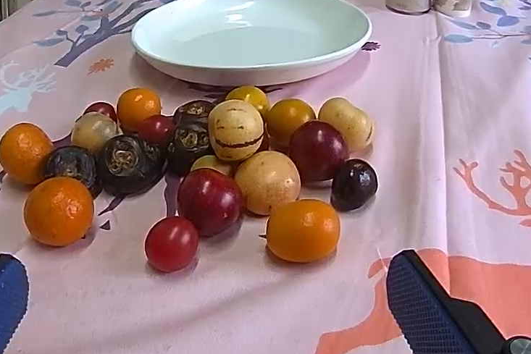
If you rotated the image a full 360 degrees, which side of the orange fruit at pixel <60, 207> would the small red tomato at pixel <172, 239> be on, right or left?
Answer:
right
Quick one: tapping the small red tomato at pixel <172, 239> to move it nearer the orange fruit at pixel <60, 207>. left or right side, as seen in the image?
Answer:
right
